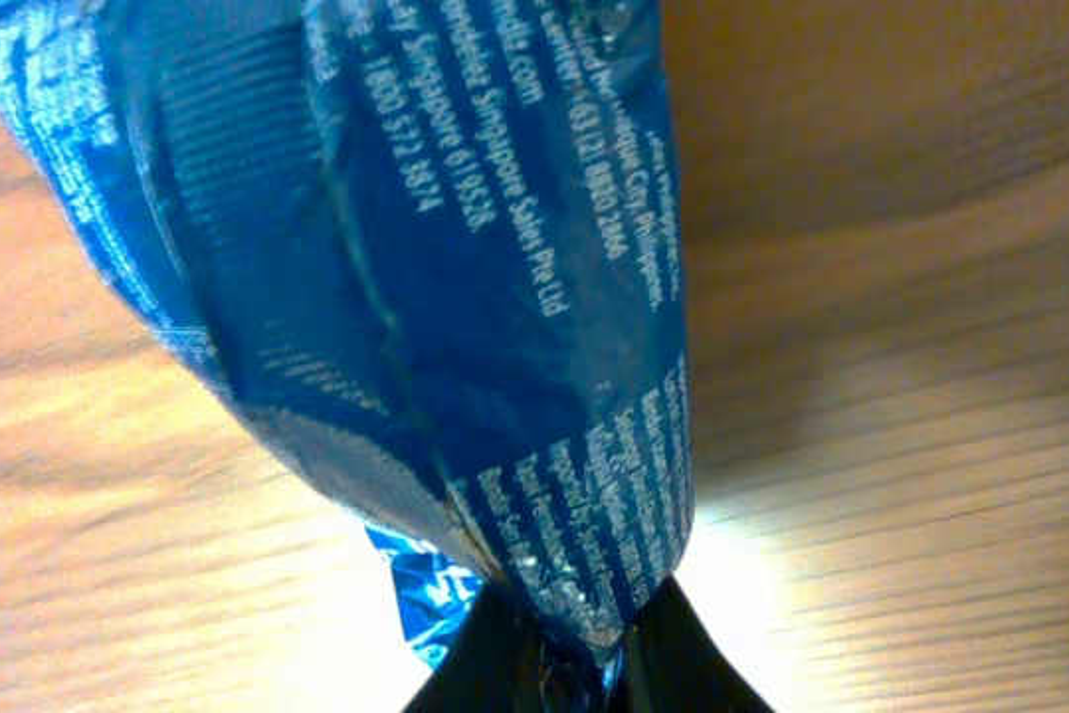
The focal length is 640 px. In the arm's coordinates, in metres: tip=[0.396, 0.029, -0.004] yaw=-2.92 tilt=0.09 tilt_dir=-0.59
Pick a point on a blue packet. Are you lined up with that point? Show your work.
Blue packet: at (365, 181)
Spot straight below the gripper: (566, 555)
Gap right in the image ≈ -0.015 m
Gap up in the image ≈ 0.061 m
Image right, in the arm's axes = (cos(yaw), sin(yaw)) = (cos(-2.92), sin(-2.92)) = (-0.976, -0.220)
Image up, in the arm's axes = (-sin(yaw), cos(yaw)) = (0.220, -0.976)
Move = gap right * image right + gap up * image up = -0.015 * (-0.976, -0.220) + 0.061 * (0.220, -0.976) = (0.028, -0.056) m
Goal = tip + move = (0.396, 0.029) + (0.028, -0.056) = (0.424, -0.027) m
Length of the move = sqrt(0.028^2 + (-0.056)^2) = 0.063 m
Lined up (within 0.02 m)? 0.063 >= 0.02, so no
